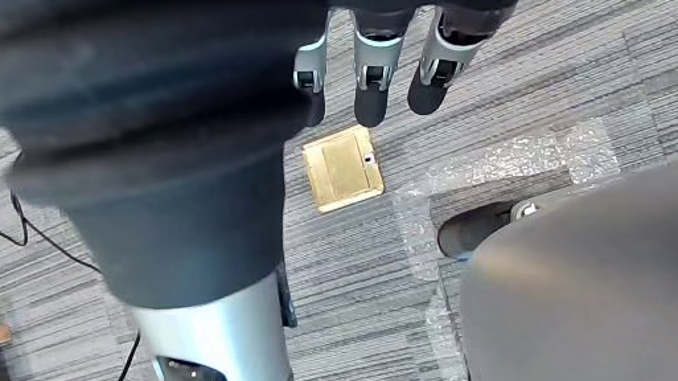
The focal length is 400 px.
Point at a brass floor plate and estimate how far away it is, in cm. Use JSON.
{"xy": [341, 171], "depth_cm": 61.2}
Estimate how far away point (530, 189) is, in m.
0.547
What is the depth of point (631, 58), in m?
0.515
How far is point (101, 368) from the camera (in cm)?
77.1
